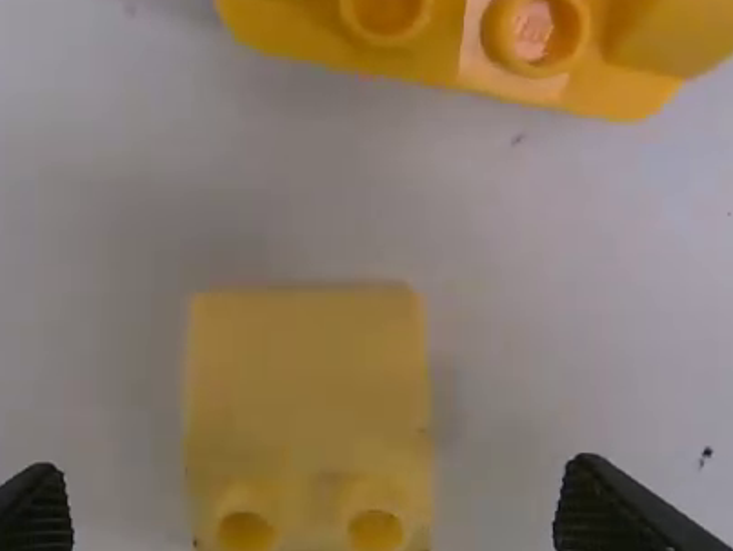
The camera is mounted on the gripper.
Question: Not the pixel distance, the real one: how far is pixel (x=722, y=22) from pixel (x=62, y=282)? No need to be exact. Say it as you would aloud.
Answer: Nine centimetres

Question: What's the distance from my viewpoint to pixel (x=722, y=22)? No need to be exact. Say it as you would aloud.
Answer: Seven centimetres

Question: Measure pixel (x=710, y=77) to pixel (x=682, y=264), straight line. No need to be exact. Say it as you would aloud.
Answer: Three centimetres

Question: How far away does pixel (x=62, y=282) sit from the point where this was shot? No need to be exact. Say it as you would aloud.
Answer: Ten centimetres

